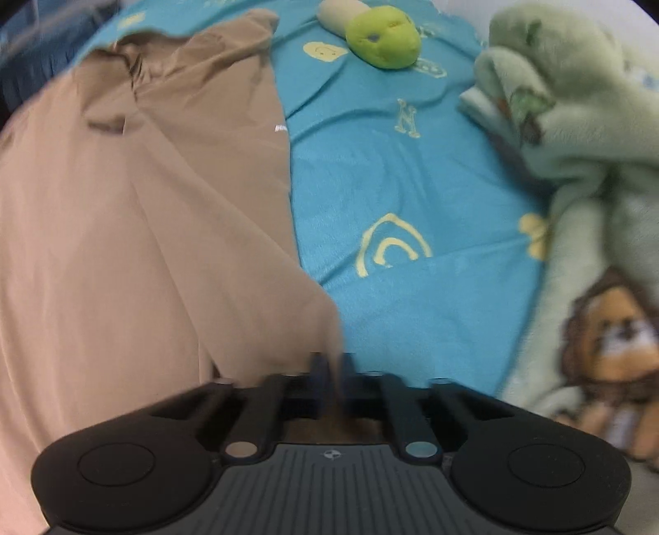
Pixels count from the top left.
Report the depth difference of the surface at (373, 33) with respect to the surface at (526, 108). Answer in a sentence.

The difference in camera distance, the surface at (373, 33) minus the surface at (526, 108), is 4.1 inches.

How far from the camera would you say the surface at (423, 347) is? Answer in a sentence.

The z-distance from the camera to the surface at (423, 347) is 8.0 inches.

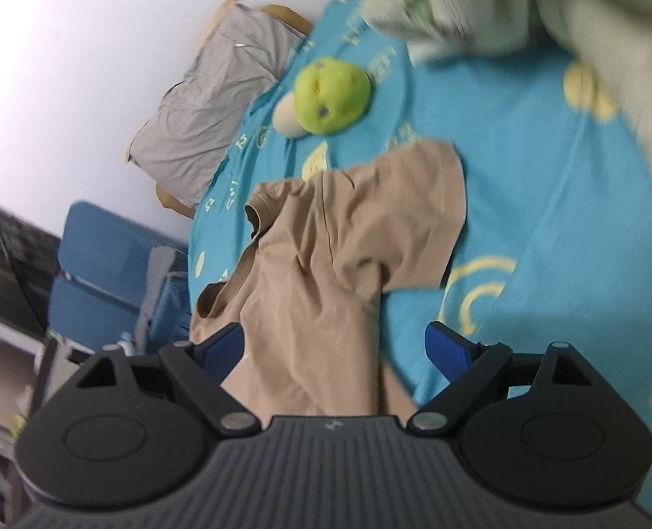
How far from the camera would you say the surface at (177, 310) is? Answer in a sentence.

The z-distance from the camera to the surface at (177, 310) is 41.4 inches.

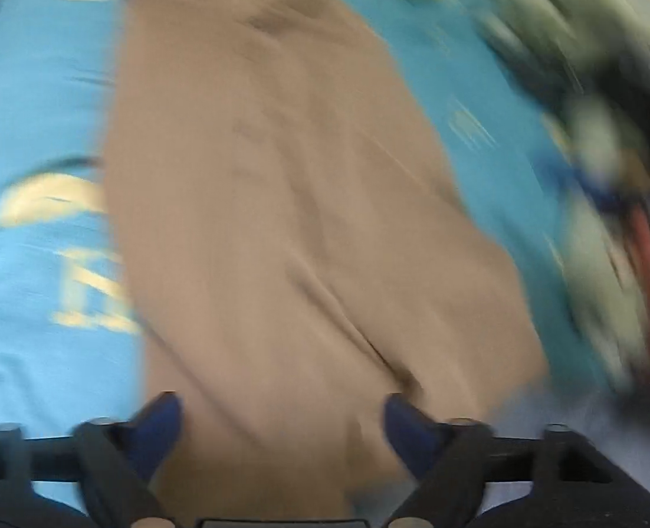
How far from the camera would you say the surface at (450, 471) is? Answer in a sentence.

The z-distance from the camera to the surface at (450, 471) is 3.0 inches.

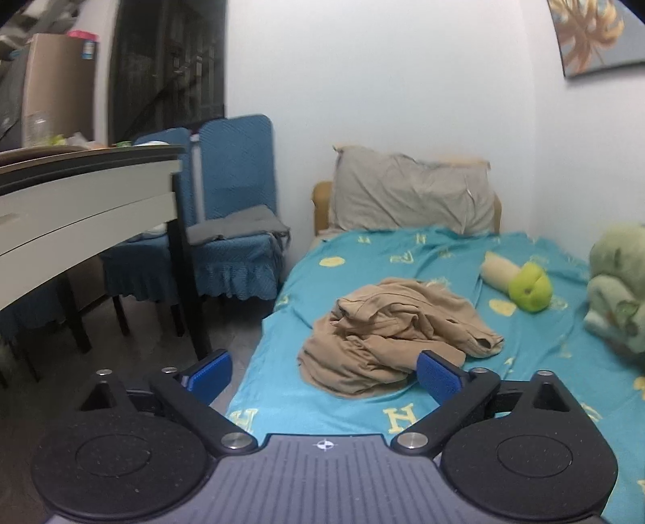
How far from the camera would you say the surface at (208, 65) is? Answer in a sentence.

The z-distance from the camera to the surface at (208, 65) is 46.9 inches.

